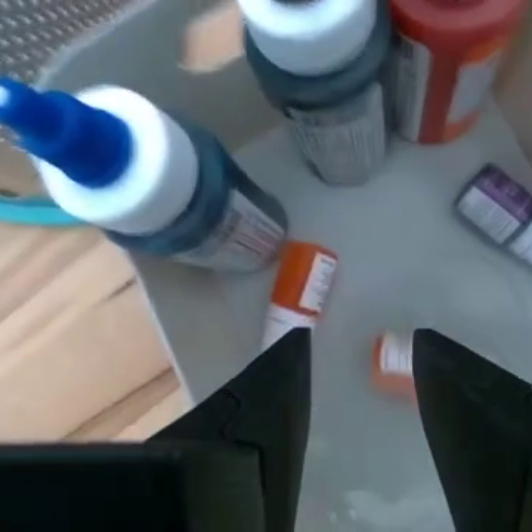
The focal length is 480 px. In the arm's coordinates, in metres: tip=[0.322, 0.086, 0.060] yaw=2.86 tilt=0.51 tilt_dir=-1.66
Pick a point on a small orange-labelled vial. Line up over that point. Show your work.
Small orange-labelled vial: at (395, 362)
Where the gripper would land: (369, 351)
Error right in the image ~ 0.008 m
Error up in the image ~ -0.004 m
Image right, in the arm's axes = (cos(yaw), sin(yaw)) = (cos(2.86), sin(2.86)) = (-0.961, 0.278)
Image up, in the arm's axes = (-sin(yaw), cos(yaw)) = (-0.278, -0.961)
Move = error right * image right + error up * image up = 0.008 * (-0.961, 0.278) + (-0.004) * (-0.278, -0.961) = (-0.007, 0.006) m
Goal = tip + move = (0.322, 0.086) + (-0.007, 0.006) = (0.315, 0.092) m
Distance to move = sqrt((-0.007)**2 + 0.006**2) = 0.009 m
Lined up before the move (within 0.02 m)? 0.009 < 0.02, so yes
